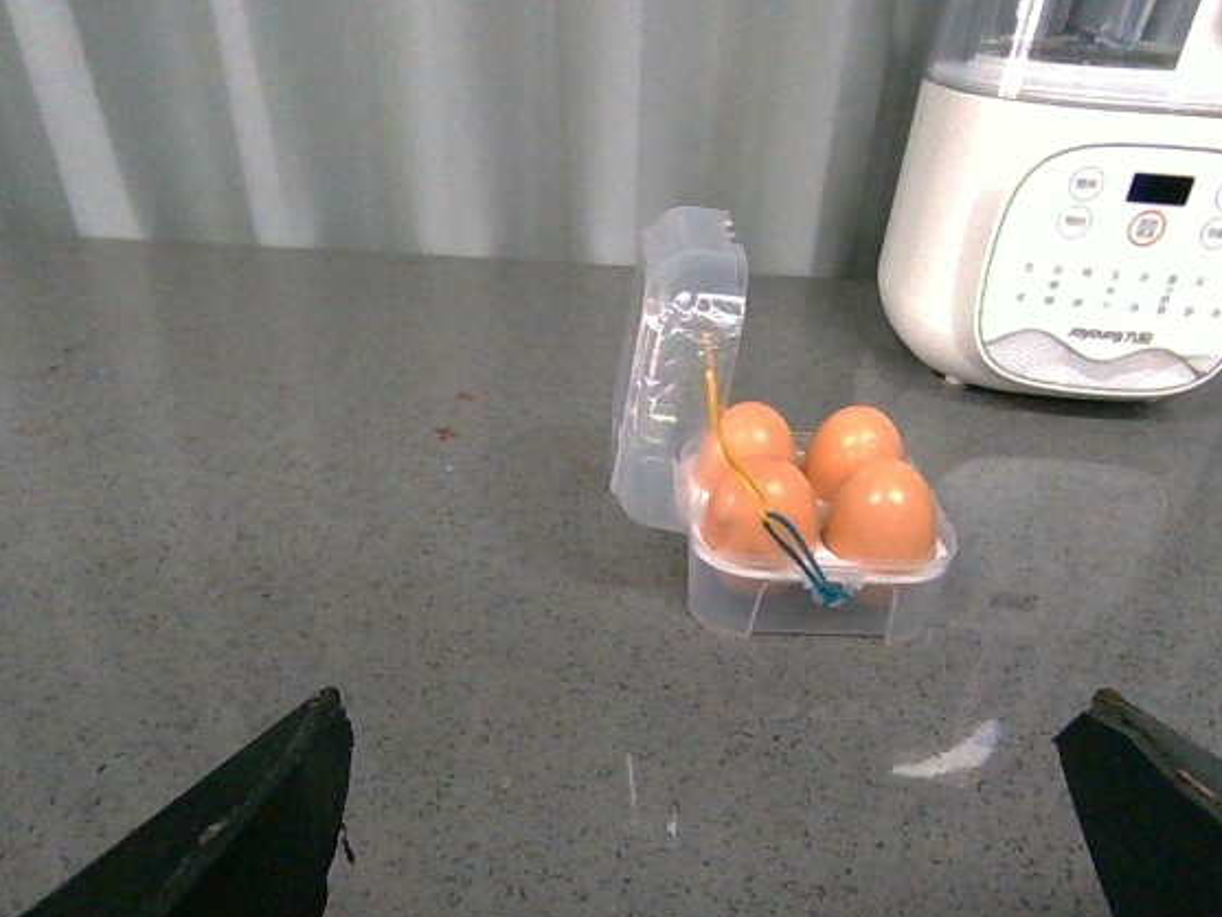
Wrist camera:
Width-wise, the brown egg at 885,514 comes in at 39 mm.
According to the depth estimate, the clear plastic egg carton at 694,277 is 267 mm from the camera.
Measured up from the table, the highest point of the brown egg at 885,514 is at 60 mm.
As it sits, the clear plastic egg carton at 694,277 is 140 mm tall.
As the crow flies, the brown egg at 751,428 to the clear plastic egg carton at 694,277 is 91 mm.
